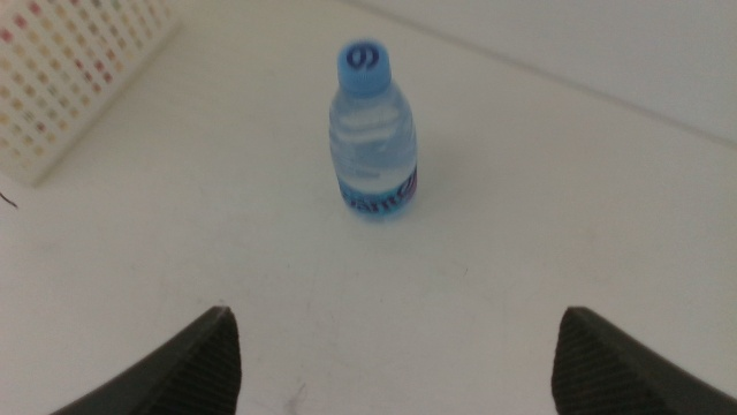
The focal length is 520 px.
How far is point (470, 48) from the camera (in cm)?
53.4
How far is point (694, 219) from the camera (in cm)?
42.7
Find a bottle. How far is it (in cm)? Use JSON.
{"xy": [372, 125], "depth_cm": 32.0}
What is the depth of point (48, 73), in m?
0.438
